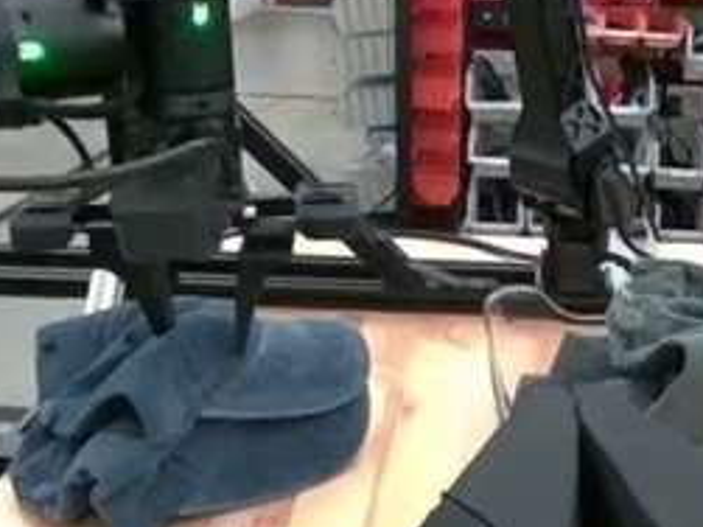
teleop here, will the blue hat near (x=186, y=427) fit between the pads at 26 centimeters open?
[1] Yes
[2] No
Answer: 1
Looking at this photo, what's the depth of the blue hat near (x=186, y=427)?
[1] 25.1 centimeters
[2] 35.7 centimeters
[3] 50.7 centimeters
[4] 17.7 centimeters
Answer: 3
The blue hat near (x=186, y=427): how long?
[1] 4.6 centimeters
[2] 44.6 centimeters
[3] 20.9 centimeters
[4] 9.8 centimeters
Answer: 3
